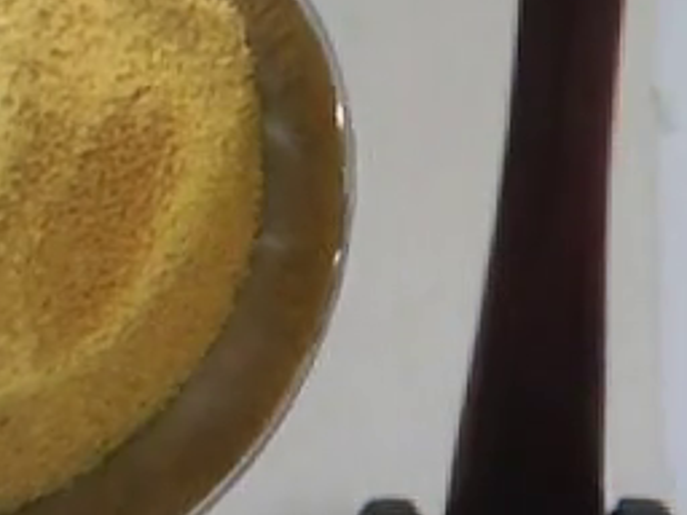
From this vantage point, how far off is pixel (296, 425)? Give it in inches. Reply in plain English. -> The depth at pixel (296, 425) is 16.5 inches.
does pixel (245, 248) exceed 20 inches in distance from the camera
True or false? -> false
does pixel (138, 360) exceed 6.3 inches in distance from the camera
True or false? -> true
